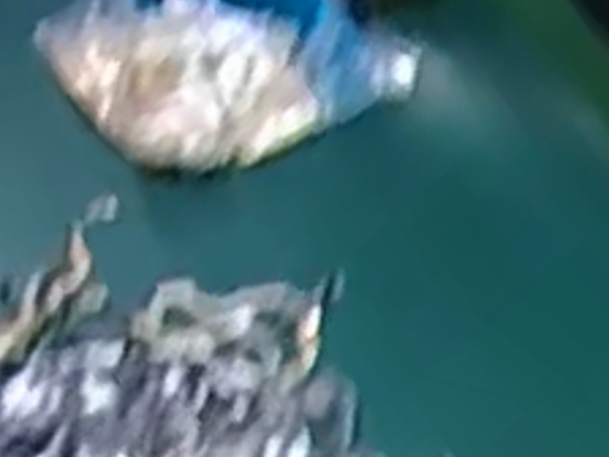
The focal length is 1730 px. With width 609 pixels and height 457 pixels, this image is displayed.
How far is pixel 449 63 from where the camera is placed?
641 mm

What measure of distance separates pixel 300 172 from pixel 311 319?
9.9 cm

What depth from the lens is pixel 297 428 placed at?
493mm

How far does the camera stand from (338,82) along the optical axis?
0.622m

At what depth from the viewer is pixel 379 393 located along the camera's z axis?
1.660 ft

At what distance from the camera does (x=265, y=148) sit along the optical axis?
61.0cm

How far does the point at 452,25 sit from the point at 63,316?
0.193m

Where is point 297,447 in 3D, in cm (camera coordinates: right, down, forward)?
(-0.2, 6.1, 48.7)

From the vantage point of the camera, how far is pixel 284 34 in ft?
2.093

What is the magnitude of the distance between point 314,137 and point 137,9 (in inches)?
3.61

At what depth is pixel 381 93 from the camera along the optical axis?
0.628 m

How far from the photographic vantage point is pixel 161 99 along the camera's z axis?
634 mm

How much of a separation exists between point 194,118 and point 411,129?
0.084 meters

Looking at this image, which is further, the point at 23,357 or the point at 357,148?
the point at 357,148

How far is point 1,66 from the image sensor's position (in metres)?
0.754

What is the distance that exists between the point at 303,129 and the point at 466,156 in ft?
0.239

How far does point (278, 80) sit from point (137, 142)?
0.056 metres

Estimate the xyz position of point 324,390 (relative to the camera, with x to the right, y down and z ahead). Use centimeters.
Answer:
(0.6, 4.7, 50.7)

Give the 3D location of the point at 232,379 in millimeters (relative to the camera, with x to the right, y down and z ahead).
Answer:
(-21, 44, 510)

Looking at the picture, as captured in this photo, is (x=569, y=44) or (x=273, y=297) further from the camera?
(x=569, y=44)
